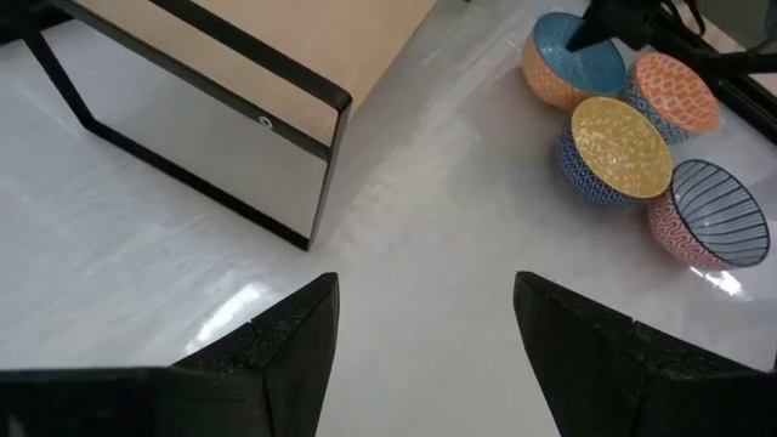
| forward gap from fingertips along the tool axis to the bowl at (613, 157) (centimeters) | 32.5 |
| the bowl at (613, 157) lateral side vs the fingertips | right |
